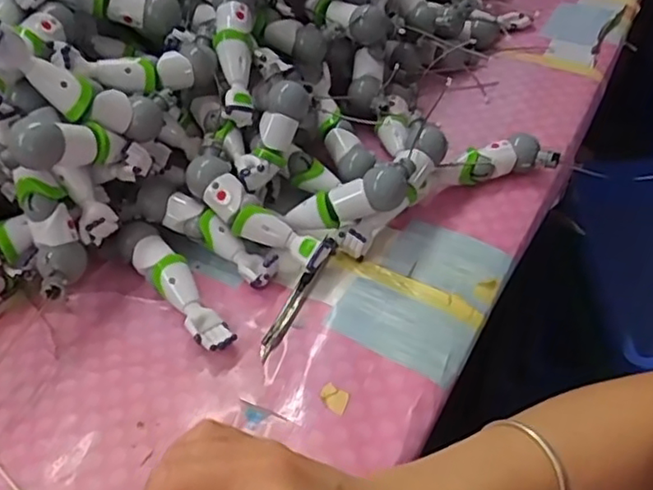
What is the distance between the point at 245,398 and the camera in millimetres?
447

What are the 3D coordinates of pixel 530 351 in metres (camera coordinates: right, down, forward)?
(0.372, 0.194, 1.152)

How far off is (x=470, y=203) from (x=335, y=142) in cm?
13.9

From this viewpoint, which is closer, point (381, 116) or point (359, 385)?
point (359, 385)

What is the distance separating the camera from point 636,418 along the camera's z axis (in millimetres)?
351

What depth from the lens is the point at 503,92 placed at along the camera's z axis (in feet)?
2.288

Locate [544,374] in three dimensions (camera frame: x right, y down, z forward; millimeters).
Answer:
(400, 238, 1158)

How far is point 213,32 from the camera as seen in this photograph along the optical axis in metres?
0.553

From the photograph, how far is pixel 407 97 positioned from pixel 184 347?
0.350 m

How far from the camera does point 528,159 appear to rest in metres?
0.579

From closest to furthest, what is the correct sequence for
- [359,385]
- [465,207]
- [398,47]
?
1. [359,385]
2. [465,207]
3. [398,47]

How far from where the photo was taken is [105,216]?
0.498 metres

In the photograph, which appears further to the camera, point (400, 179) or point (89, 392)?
point (400, 179)

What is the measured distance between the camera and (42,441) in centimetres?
42.7

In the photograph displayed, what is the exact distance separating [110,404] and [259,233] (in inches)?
6.60

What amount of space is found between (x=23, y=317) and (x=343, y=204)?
274 mm

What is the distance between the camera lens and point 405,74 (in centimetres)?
69.4

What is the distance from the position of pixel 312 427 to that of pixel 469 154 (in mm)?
285

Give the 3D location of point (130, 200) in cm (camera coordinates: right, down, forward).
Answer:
(-16.5, -3.8, 53.2)

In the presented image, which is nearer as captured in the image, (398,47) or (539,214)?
(539,214)

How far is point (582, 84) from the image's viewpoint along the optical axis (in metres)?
0.717

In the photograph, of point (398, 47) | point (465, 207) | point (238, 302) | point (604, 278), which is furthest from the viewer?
point (604, 278)

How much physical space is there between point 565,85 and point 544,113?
0.212 ft
